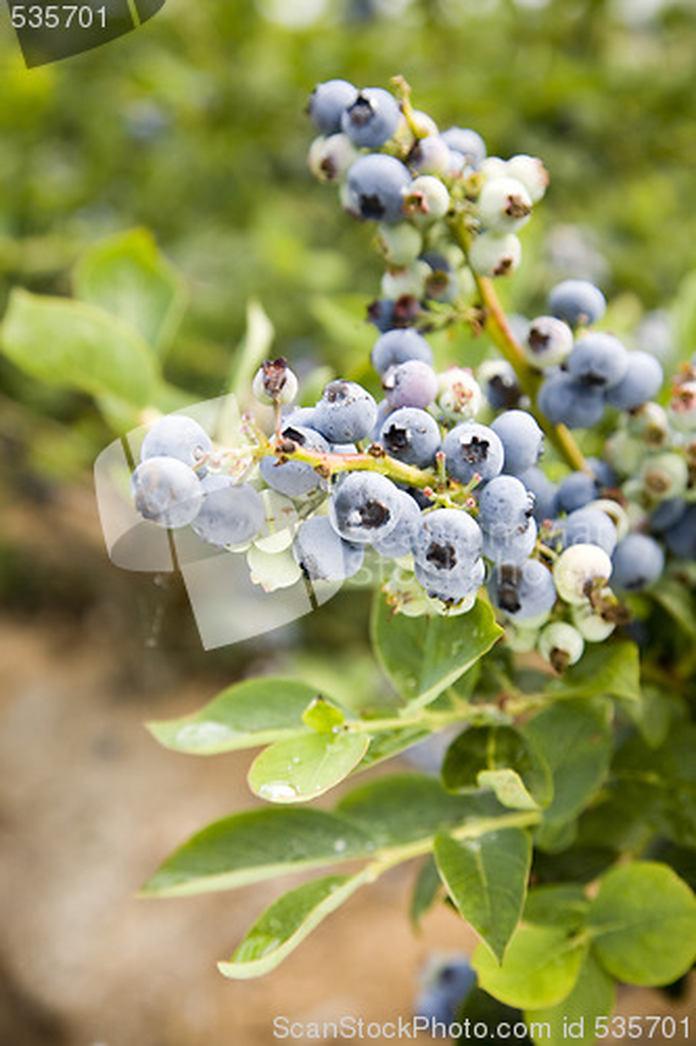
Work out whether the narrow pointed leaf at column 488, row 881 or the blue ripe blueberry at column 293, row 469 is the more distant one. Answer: The narrow pointed leaf.
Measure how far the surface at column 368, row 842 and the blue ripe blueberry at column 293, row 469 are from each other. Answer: 0.129 m.
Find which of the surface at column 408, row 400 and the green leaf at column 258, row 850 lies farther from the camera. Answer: The green leaf at column 258, row 850.
